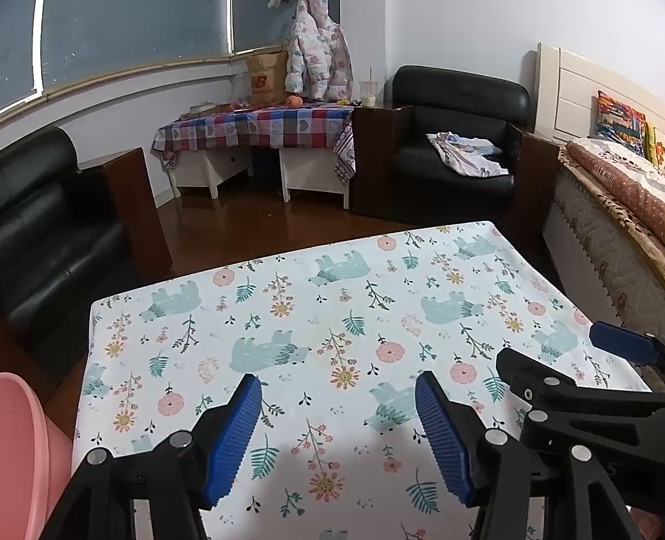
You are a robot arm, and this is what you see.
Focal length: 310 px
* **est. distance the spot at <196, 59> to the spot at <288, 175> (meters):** 1.24
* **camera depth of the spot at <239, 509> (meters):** 0.14
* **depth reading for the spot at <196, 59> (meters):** 1.67
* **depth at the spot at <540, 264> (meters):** 1.13
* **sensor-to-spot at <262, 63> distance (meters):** 1.50
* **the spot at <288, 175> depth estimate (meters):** 1.63
